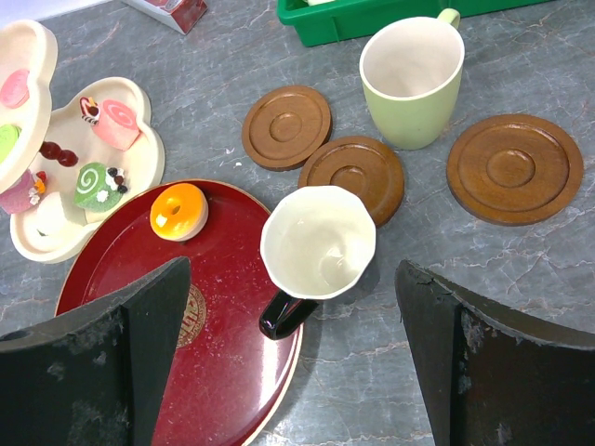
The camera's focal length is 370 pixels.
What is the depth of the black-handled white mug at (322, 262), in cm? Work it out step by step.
Actual size ≈ 7.4 cm
Edges: (264, 262), (368, 263)
Size in the image = √((368 - 264)² + (263 - 262)²) = 104 px
Distance = focal length · actual size / size in the image = 370 · 7.4 / 104 = 26.3 cm
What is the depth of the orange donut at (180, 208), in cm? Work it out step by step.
Actual size ≈ 6.7 cm
Edges: (178, 183), (178, 241)
Size in the image = 241 - 183 = 58 px
Distance = focal length · actual size / size in the image = 370 · 6.7 / 58 = 42.7 cm
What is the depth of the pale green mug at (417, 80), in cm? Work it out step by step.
Actual size ≈ 11.3 cm
Edges: (404, 18), (431, 142)
Size in the image = √((431 - 404)² + (142 - 18)²) = 127 px
Distance = focal length · actual size / size in the image = 370 · 11.3 / 127 = 32.9 cm
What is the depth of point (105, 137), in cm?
47.8
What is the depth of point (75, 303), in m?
0.434
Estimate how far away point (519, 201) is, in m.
0.322
